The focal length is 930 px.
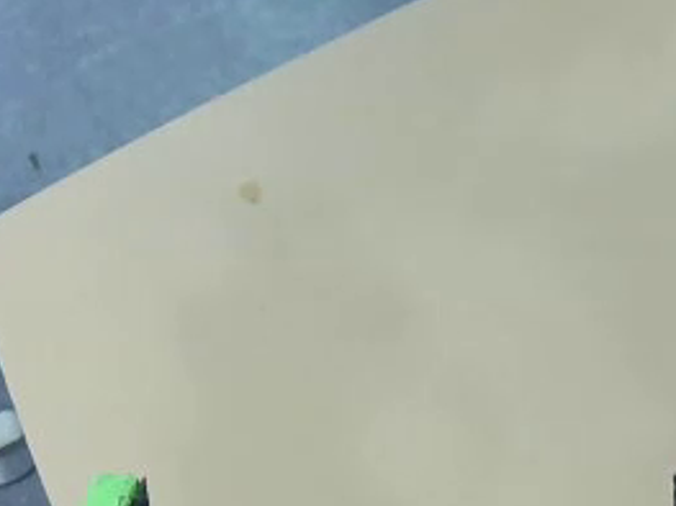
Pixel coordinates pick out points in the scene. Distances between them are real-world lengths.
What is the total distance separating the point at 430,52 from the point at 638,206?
230mm

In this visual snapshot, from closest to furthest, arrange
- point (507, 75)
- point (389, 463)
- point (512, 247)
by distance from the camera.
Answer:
point (389, 463) → point (512, 247) → point (507, 75)

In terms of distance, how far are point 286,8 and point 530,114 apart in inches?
49.91

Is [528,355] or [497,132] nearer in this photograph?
[528,355]

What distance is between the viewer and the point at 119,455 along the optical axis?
0.720 m

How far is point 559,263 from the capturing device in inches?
28.52

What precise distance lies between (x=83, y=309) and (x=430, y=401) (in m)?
0.302

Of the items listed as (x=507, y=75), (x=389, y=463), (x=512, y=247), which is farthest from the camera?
(x=507, y=75)

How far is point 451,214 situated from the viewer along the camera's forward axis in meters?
0.754

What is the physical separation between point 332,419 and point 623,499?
8.96 inches

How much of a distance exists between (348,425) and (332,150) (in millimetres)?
236

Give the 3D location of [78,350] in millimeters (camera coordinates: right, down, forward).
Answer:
(-218, 82, 760)

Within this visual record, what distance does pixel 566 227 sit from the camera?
28.90 inches

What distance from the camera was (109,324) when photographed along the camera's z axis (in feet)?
2.506

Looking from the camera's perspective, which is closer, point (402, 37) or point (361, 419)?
point (361, 419)

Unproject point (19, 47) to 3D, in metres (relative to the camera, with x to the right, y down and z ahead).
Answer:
(-0.739, -0.467, 2.031)

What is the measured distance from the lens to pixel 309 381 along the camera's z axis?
0.721 m

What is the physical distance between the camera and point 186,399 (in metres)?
0.731

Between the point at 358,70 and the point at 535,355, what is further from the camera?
the point at 358,70

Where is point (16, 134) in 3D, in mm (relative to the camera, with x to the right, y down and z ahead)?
(-700, -252, 1937)

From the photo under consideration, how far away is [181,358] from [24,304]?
0.157 m

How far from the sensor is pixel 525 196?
0.749 m

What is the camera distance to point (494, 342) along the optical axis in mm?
709
